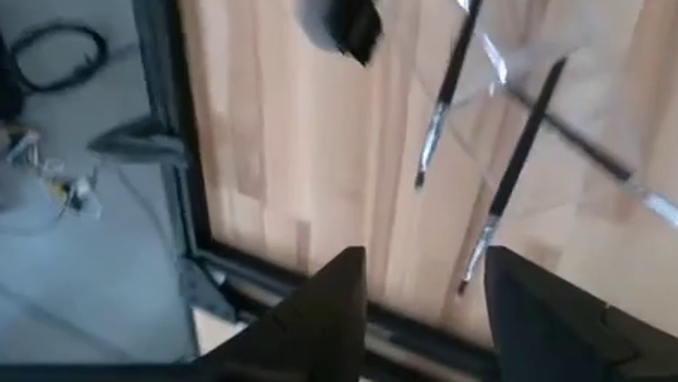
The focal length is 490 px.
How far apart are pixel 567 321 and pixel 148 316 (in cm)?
260.0

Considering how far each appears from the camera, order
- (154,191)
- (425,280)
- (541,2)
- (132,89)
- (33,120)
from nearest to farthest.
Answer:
1. (541,2)
2. (425,280)
3. (132,89)
4. (154,191)
5. (33,120)

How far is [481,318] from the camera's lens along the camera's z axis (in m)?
0.346

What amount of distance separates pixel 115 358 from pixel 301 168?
2895mm

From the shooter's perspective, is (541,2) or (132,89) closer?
(541,2)

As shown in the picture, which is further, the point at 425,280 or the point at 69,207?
the point at 69,207

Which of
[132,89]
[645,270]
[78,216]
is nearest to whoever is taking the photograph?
[645,270]

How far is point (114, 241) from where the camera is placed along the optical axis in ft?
7.397

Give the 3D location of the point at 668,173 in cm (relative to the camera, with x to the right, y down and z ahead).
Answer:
(17.4, -1.0, 24.0)

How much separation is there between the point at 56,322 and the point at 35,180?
107.8 centimetres

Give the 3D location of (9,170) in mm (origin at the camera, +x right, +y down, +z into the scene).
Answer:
(-1546, -100, 2421)

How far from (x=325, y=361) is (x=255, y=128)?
32.3 centimetres

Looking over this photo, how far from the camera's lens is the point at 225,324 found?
0.493 meters

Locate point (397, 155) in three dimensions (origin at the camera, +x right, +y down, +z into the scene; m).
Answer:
(0.039, -0.024, 0.321)

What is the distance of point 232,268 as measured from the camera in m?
0.438

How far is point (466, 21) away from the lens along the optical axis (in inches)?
8.23

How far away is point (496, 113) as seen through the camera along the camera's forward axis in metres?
0.274

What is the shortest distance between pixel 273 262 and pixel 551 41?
0.957 feet

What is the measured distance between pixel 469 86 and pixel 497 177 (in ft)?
0.193

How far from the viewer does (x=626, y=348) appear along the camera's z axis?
0.195 ft

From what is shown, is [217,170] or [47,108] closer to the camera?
[217,170]

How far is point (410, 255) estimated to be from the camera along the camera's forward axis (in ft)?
1.157

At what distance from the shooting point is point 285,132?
361 mm
